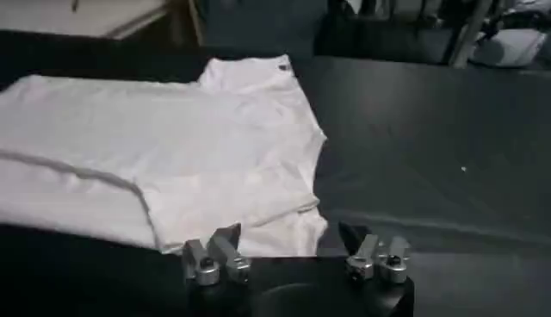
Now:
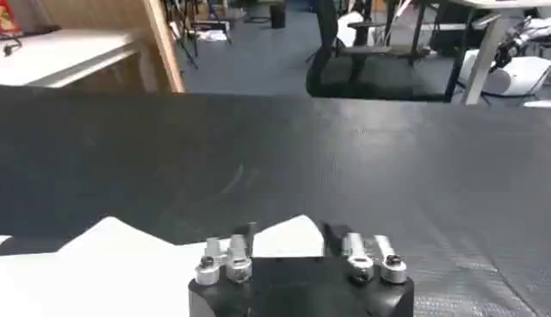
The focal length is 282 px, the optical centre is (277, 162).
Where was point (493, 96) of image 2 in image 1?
[487, 68]
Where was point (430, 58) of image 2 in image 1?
[435, 26]
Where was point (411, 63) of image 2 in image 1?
[416, 30]
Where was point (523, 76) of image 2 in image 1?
[516, 49]
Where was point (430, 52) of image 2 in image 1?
[437, 20]
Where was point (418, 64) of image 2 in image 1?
[421, 33]
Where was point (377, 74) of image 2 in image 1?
[376, 40]
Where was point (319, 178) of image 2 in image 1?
[315, 99]
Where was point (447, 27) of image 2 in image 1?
out of view
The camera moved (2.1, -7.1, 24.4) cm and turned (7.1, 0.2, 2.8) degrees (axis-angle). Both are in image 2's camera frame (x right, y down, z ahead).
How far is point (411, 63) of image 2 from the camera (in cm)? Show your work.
Match in image 1: (416, 30)
Lens distortion: small
Corrected for the turn = (416, 30) rotated by (-7.1, -0.2, -2.8) degrees = (403, 64)
Parallax in x = 403 − 411 = -8 px, too small to triangulate
Depth ≈ 301.8 cm
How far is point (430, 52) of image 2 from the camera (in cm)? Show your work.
Match in image 1: (437, 20)
Lens distortion: small
Corrected for the turn = (437, 20) rotated by (-7.1, -0.2, -2.8) degrees = (421, 55)
Parallax in x = 421 − 430 = -9 px, too small to triangulate
Depth ≈ 323.1 cm
